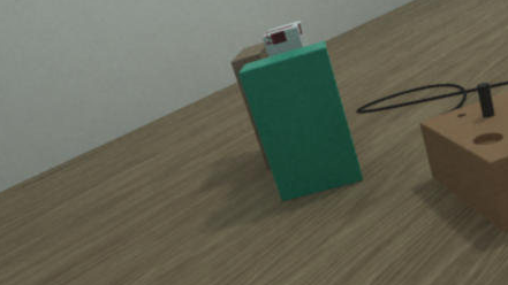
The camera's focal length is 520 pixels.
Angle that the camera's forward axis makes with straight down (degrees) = 74
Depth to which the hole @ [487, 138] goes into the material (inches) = 0.2
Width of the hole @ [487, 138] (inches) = 0.7
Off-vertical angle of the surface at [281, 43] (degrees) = 0
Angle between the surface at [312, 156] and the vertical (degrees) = 0
